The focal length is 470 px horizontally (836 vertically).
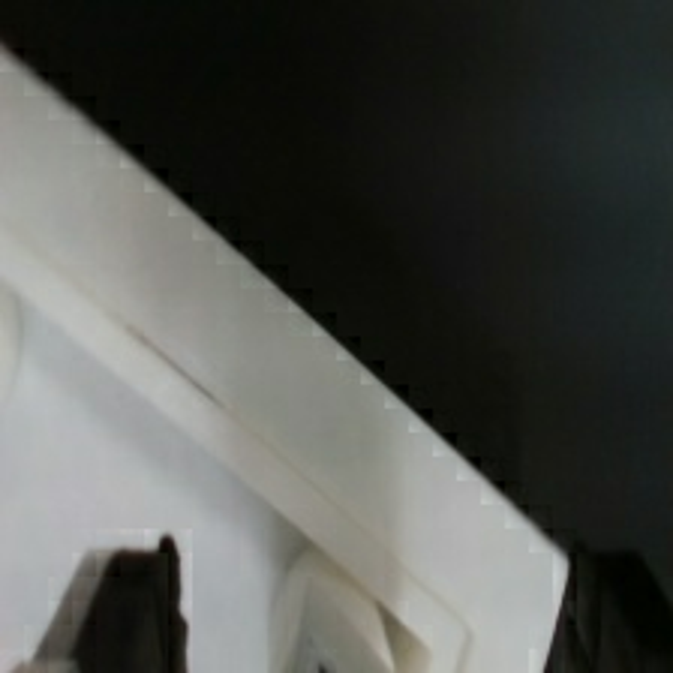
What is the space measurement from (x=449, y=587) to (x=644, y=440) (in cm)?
8.3

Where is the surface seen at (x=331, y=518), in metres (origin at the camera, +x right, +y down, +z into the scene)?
(-0.002, 0.026, 0.119)

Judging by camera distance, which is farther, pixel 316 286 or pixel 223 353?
pixel 316 286

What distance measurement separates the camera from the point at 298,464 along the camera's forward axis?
118mm

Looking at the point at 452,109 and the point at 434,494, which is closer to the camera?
the point at 434,494

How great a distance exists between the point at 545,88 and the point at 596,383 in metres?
0.056

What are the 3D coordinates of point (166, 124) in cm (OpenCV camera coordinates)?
(-5.0, -3.4, 13.7)

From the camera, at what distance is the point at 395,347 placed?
147 mm

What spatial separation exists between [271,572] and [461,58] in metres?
0.105

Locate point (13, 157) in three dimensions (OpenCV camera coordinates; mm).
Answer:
(-75, -22, 108)

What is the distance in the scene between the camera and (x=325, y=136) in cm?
14.2

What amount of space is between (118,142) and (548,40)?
0.431 feet

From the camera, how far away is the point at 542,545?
12.6cm

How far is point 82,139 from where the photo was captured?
0.110 meters

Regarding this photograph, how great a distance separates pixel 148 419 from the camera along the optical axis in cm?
13.8

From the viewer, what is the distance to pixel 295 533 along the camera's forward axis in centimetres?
14.3

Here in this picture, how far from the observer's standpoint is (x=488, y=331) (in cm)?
15.0

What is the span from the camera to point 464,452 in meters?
0.151

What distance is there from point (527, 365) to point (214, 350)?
98 mm

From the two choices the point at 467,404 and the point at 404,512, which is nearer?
the point at 404,512

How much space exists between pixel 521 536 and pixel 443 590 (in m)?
0.022
